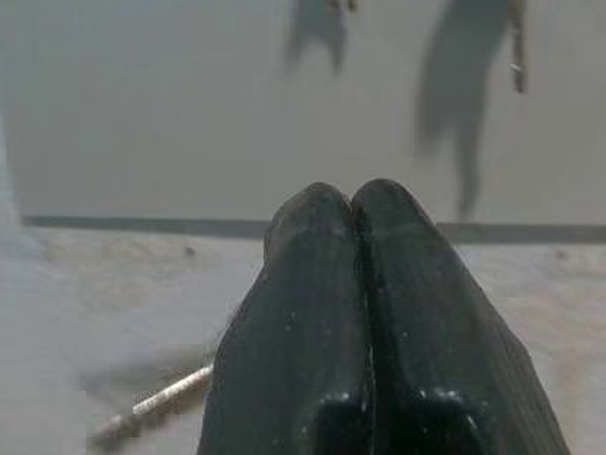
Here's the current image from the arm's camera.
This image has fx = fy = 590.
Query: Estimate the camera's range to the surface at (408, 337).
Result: 0.065 metres, roughly.
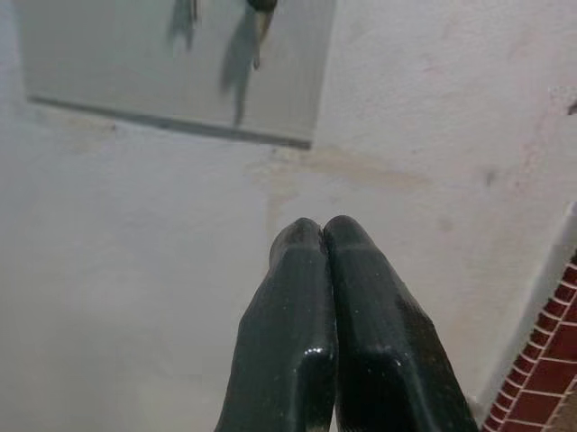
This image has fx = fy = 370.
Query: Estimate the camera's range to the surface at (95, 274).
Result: 0.450 metres, roughly.
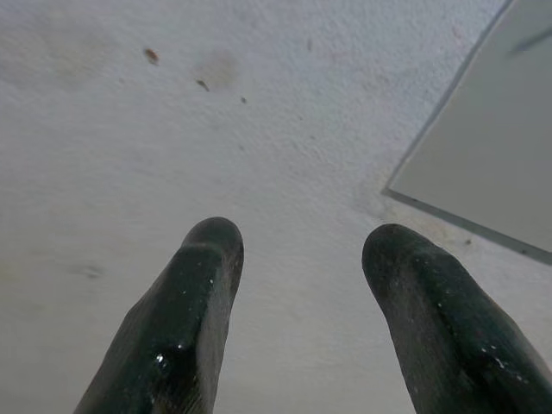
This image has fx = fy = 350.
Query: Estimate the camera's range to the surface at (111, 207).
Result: 0.270 metres, roughly.
